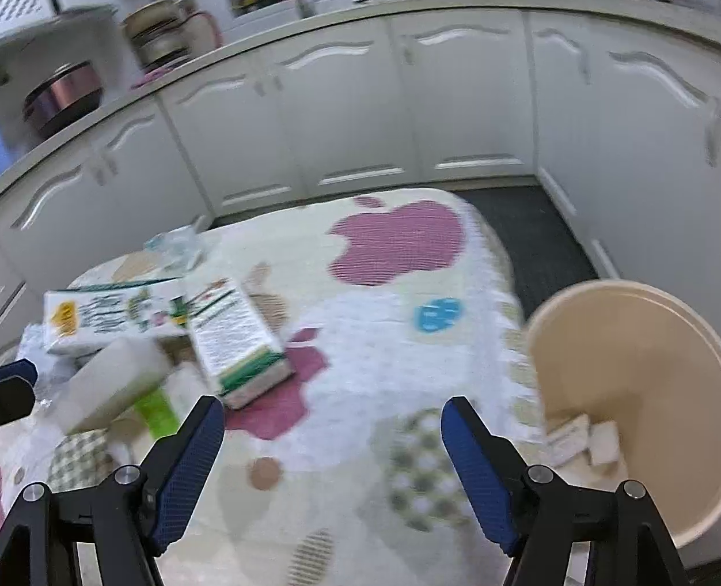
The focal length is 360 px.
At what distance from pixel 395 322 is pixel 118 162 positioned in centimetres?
115.7

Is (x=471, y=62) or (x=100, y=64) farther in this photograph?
(x=100, y=64)

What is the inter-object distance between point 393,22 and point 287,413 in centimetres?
120.2

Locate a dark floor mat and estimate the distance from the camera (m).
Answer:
[532, 236], 1.063 m

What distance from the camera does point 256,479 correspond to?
0.178 metres

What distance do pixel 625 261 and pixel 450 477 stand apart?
780mm

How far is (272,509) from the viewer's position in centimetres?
16.3

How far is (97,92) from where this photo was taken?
2.773ft

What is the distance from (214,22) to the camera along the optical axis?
4.255 feet

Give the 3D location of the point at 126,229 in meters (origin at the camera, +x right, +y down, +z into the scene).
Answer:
(-0.757, -0.221, 0.971)

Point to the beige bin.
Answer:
(636, 403)

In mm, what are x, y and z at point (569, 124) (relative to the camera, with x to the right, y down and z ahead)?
(619, -493, 825)

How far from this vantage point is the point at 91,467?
19.3 cm

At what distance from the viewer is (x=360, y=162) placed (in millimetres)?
1307

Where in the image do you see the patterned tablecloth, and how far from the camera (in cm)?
[382, 317], 25.1 cm

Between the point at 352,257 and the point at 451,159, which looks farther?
the point at 451,159

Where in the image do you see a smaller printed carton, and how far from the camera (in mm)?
(238,346), 219 mm

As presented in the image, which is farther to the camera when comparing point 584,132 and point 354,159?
point 354,159

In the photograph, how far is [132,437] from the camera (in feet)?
0.615

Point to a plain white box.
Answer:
[117, 383]

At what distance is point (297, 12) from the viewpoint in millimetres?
1259

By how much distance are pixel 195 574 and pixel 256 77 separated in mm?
1350
